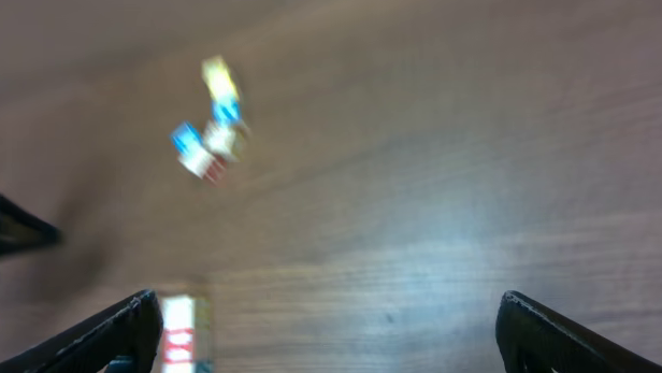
> How far would I have to move to get from point (258, 68) to point (419, 171) in a straight line in cm?
approx. 27.0 centimeters
> How far would I have to move to get from point (553, 61) to point (5, 14) in a straight line in cm?
approx. 71.1 centimeters
> How far would I have to move to get from point (132, 155) to point (448, 119) in a straight line in cm?
approx. 42.7 centimeters
> the depth at point (258, 68) in cm?
approx. 47.7 centimeters
